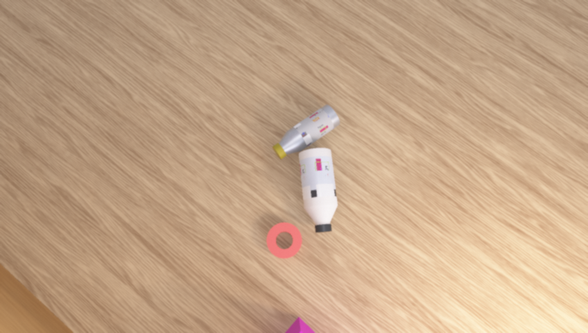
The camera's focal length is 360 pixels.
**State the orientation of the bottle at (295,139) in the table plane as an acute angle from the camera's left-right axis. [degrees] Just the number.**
36

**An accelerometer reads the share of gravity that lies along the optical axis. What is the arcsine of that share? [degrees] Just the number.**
77

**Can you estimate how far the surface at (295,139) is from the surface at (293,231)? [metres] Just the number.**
0.170

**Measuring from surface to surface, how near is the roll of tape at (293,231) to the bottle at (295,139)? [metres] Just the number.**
0.119

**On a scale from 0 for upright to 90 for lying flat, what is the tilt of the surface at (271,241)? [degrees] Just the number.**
89

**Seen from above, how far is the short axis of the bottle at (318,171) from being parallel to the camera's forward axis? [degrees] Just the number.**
85

